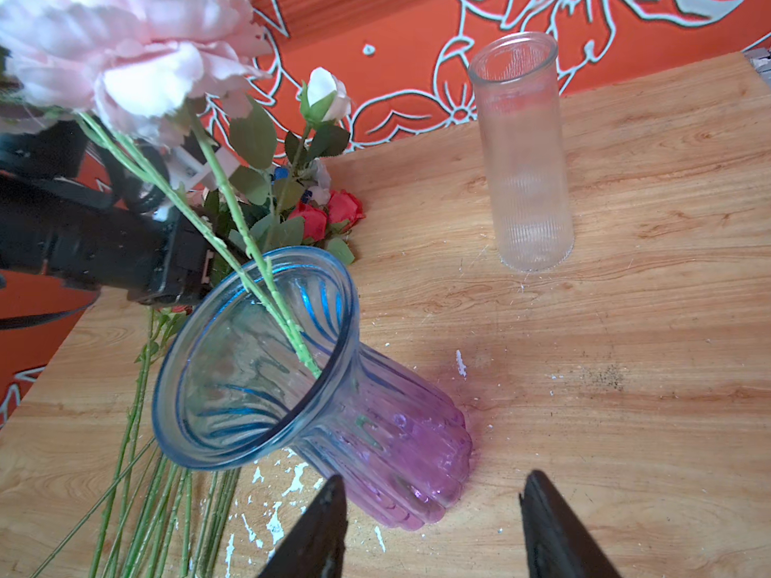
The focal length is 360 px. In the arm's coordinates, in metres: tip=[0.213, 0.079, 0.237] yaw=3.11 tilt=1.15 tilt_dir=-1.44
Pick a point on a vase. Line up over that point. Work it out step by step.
Vase: at (319, 414)
Spot straight below the gripper: (535, 545)
Error right in the picture ≈ -0.053 m
Error up in the picture ≈ 0.030 m
Picture right, in the arm's axes = (cos(yaw), sin(yaw)) = (cos(3.11), sin(3.11)) = (-1.000, 0.032)
Picture up, in the arm's axes = (-sin(yaw), cos(yaw)) = (-0.032, -1.000)
Move = error right · picture right + error up · picture up = -0.053 · (-1.000, 0.032) + 0.030 · (-0.032, -1.000) = (0.052, -0.032) m
New position = tip + move = (0.213, 0.079) + (0.052, -0.032) = (0.265, 0.047) m
Length of the move = √(0.052² + (-0.032)²) = 0.061 m
Lined up to begin with (within 0.02 m)? 0.061 ≥ 0.02, so no
